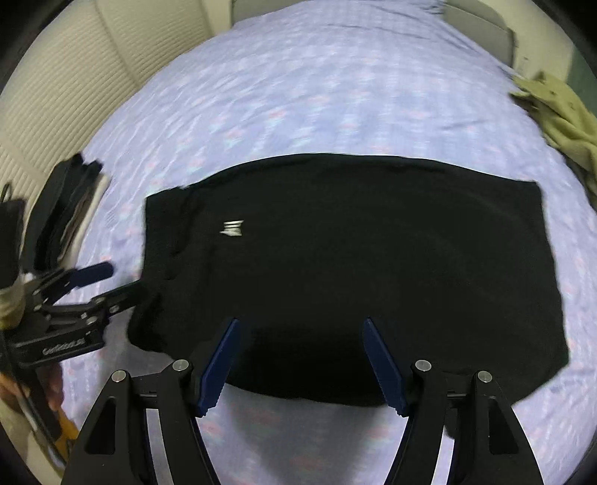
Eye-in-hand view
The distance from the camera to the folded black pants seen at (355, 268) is 0.188 meters.
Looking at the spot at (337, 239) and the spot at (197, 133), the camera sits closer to the spot at (337, 239).
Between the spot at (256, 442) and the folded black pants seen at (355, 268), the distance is 0.179 meters.
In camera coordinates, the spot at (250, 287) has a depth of 0.188 meters.
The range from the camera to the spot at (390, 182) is 0.224 meters.
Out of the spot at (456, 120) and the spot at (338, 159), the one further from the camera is the spot at (456, 120).
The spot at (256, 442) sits 0.151 meters from the camera.
